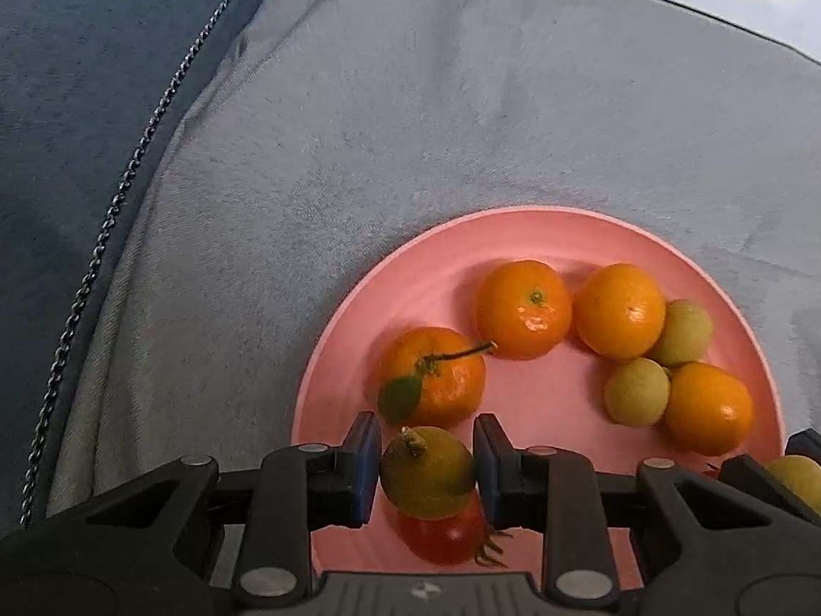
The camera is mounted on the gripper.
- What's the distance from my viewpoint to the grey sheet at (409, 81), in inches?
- From where the picture was taken, the grey sheet at (409, 81) is about 10.6 inches away.
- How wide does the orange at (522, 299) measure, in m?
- In reality, the orange at (522, 299) is 0.037 metres wide.
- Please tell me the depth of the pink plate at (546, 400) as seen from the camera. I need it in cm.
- The pink plate at (546, 400) sits 20.8 centimetres from the camera.
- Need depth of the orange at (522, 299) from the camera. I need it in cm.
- Relative to the camera, the orange at (522, 299) sits at a depth of 19.7 centimetres.
